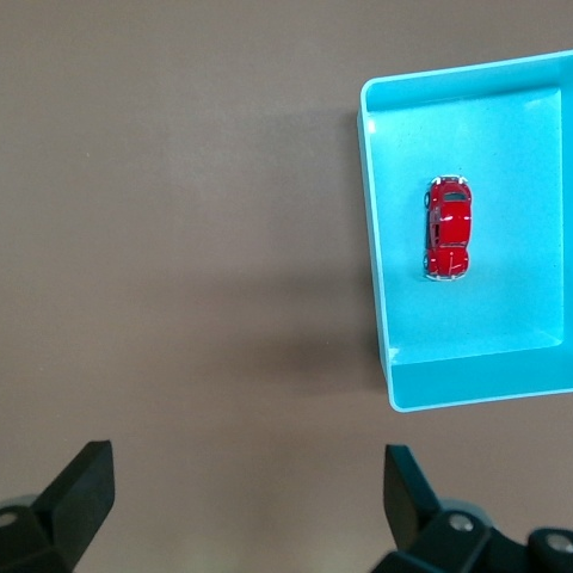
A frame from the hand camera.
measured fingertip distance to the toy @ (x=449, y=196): 16.1 in
